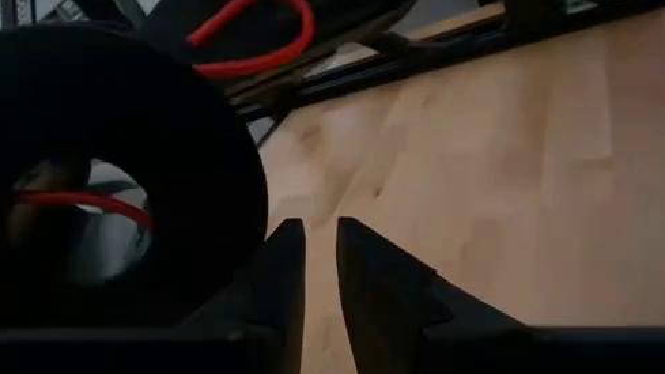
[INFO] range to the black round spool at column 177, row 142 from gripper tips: 4.6 cm
